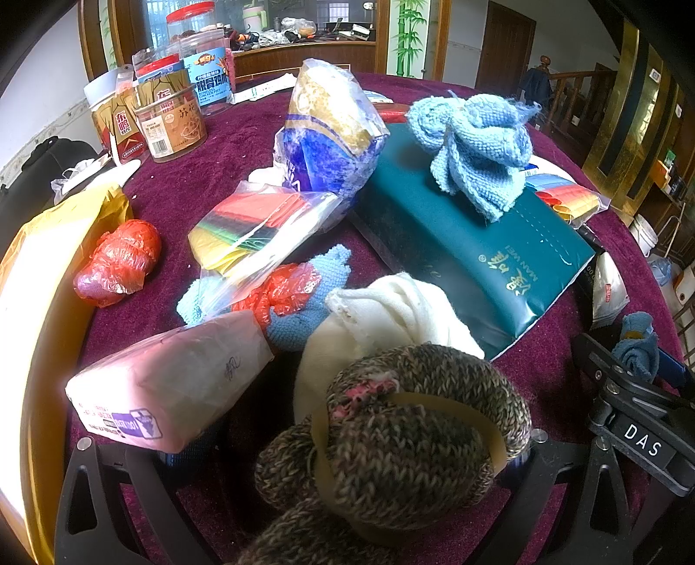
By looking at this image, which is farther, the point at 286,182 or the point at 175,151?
the point at 175,151

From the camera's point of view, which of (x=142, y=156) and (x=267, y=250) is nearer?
(x=267, y=250)

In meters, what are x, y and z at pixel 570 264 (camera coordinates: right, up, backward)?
(0.093, 0.014, -0.079)

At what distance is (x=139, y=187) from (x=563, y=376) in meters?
0.41

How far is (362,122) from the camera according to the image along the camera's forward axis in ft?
0.25

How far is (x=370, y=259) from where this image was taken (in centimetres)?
14.9

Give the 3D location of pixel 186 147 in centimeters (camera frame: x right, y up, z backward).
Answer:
(-18.7, 18.1, -24.2)

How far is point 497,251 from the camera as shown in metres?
0.08

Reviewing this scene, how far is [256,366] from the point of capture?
8.3 cm

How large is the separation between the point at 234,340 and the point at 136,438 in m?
0.04

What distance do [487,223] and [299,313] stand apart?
0.08 meters

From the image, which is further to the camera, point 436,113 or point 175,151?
point 175,151

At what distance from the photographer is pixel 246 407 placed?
0.10m

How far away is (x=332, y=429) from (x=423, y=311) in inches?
1.74

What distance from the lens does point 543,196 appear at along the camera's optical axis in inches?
4.50

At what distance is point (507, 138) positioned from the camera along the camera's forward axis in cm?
6.4

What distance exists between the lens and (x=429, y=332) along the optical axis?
7.8cm

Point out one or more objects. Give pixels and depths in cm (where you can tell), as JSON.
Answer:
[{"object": "pink tissue pack", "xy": [174, 383]}, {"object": "rainbow-coloured bag pack", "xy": [261, 222], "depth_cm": 9.6}, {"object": "blue-gold bag", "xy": [330, 131], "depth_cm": 7.9}, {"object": "white cloth", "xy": [391, 313], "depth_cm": 8.2}, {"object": "light blue knitted cloth", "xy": [474, 144], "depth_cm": 7.1}, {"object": "teal tissue pack", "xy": [469, 244], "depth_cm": 8.6}]
